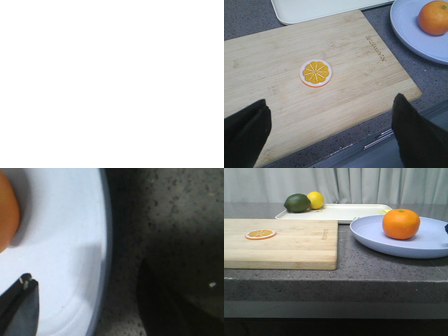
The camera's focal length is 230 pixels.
How far should the hand move laterally to line up with the plate at (68, 211)? From here, 1.2 centimeters to the left.
Estimate depth: the plate at (68, 211). Close to 15.0 centimeters.
